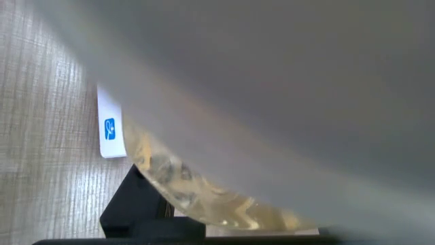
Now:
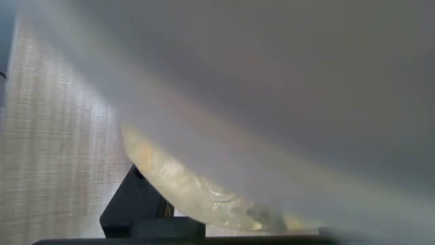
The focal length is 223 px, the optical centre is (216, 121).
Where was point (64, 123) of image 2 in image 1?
[19, 82]
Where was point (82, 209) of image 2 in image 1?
[34, 170]
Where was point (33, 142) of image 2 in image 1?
out of view
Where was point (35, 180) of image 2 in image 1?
out of view
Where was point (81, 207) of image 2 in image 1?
[34, 169]
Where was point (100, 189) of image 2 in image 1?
[55, 153]
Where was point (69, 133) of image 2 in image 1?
[24, 92]
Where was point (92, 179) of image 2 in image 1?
[47, 142]
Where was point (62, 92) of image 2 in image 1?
[17, 49]
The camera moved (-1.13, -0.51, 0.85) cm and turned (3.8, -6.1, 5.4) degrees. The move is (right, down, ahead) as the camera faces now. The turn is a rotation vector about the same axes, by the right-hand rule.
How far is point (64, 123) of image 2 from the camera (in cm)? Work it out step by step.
Match in image 1: (19, 82)
Lens distortion: small
With the camera's turn undone = (19, 82) rotated by (-3.8, 6.1, -5.4) degrees = (57, 116)
Parallax in x = 57 − 64 = -7 px, too small to triangulate
Depth by eye ≈ 14.8 cm
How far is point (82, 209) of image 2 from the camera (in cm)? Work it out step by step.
Match in image 1: (34, 170)
Lens distortion: small
With the camera's turn undone = (34, 170) rotated by (-3.8, 6.1, -5.4) degrees = (73, 196)
Parallax in y = 196 − 209 = -13 px
Pixels from centre = 196 − 121 = 75 px
Depth = (focal length × move down − pixels from centre × move ahead) ÷ parallax = (223 × (-0.51) − 75 × 0.85) ÷ (-13) = (-113.73 − 63.75) ÷ (-13) = -177.48 ÷ (-13) = 13.7 cm
